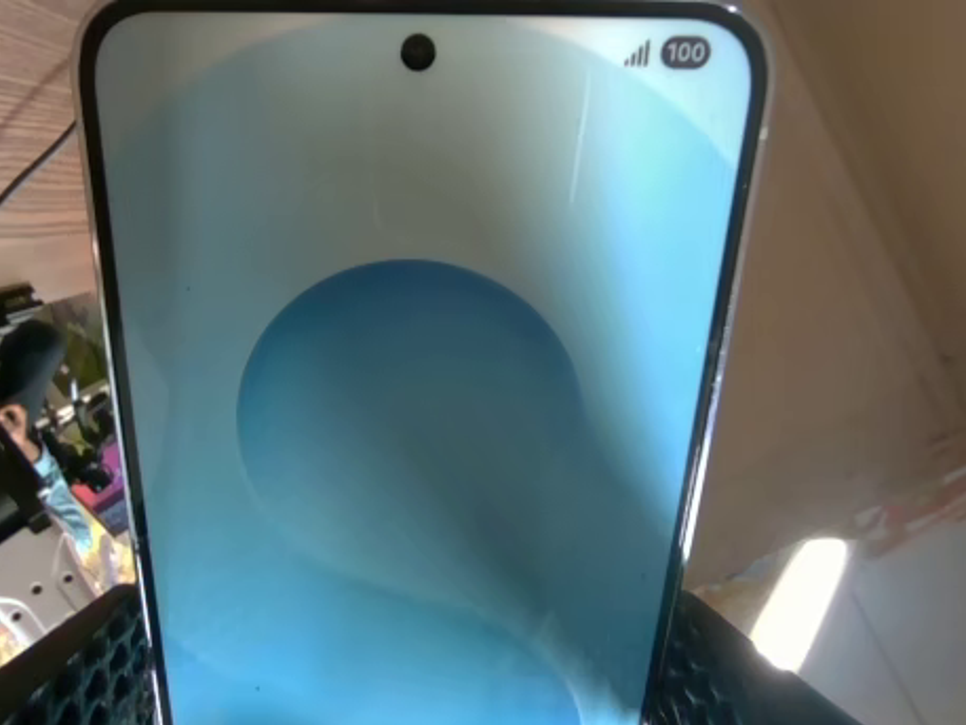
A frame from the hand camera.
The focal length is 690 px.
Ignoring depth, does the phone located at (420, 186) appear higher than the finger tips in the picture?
Yes.
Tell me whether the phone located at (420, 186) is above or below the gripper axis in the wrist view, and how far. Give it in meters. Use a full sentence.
The up/down move of the end effector in its own frame that lines it up with the phone is 0.058 m up.
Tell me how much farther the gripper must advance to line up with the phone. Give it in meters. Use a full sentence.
To be level with the phone, the gripper must still advance 0.007 m.
